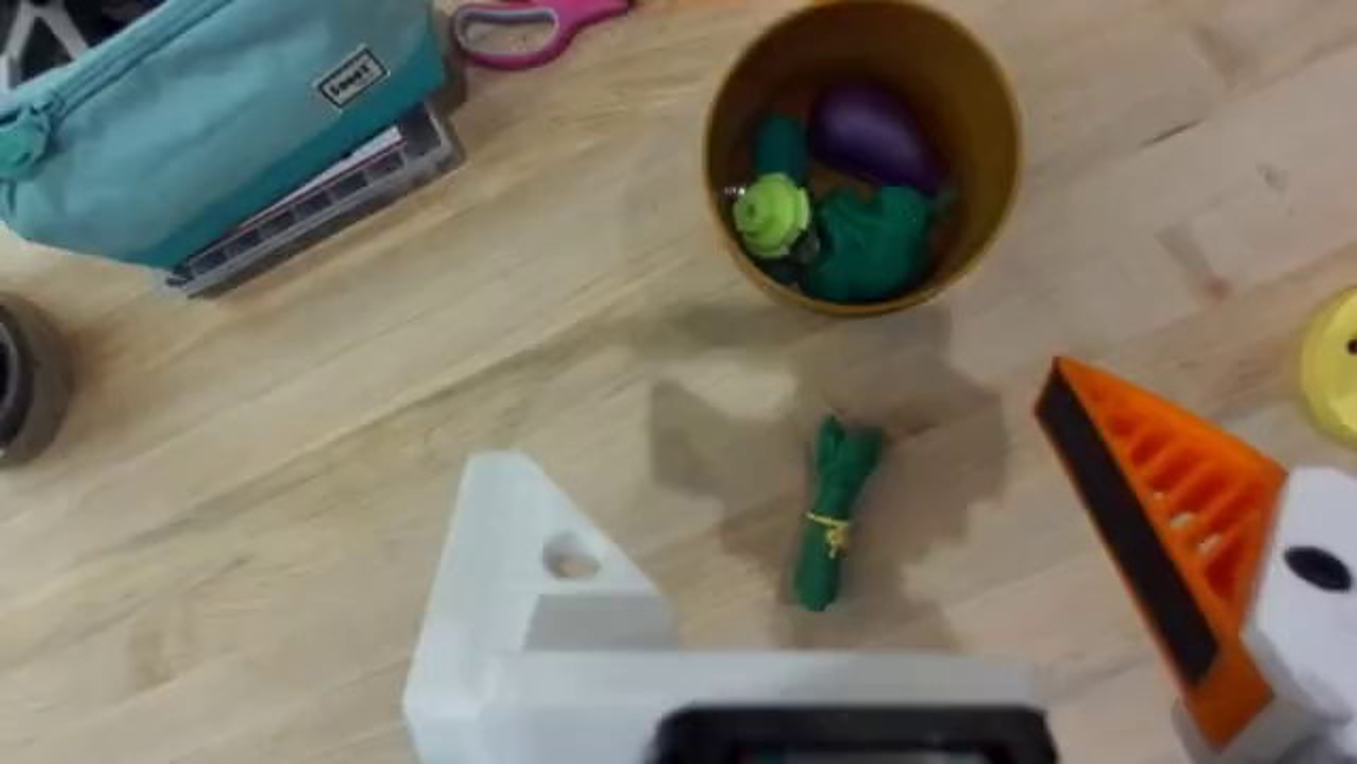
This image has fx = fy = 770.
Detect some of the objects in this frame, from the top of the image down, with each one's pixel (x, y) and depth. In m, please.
1. brown bowl: [959, 92], 0.381 m
2. teal pencil case: [185, 124], 0.386 m
3. purple toy eggplant: [855, 128], 0.409 m
4. lime green toy: [770, 215], 0.392 m
5. lime green toy: [876, 249], 0.403 m
6. yellow round object: [1328, 378], 0.393 m
7. lime green toy: [844, 459], 0.418 m

